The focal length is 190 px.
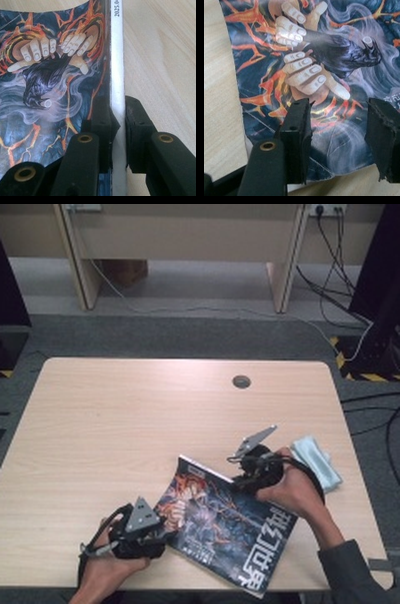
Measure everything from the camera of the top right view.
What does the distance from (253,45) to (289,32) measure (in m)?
0.03

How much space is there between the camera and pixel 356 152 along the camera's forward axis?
0.345 feet

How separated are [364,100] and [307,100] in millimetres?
43

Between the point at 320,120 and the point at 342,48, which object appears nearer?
the point at 320,120

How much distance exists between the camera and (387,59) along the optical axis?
13.8cm

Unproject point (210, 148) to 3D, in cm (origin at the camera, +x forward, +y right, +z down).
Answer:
(12.1, -5.4, 3.0)

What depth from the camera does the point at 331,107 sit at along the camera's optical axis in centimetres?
12.2

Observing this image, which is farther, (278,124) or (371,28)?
(371,28)

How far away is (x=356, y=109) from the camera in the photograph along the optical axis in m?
0.12

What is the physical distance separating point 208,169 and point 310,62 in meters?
0.09

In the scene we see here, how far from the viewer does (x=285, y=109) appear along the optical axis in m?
0.12

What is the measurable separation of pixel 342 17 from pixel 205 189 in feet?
0.50

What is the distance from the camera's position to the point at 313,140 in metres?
0.10

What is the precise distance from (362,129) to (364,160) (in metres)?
0.02

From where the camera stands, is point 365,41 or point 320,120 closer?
point 320,120

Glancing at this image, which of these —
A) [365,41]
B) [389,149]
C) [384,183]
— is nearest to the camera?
[389,149]

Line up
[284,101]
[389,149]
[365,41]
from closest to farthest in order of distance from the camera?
[389,149] → [284,101] → [365,41]

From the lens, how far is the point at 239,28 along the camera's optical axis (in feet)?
0.52

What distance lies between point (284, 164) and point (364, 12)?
0.15 metres

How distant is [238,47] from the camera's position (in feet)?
0.50

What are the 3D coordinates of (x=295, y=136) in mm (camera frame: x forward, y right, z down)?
(69, -2, 14)

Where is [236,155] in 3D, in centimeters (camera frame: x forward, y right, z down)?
(11.8, -3.8, 3.4)

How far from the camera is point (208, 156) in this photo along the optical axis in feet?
0.39
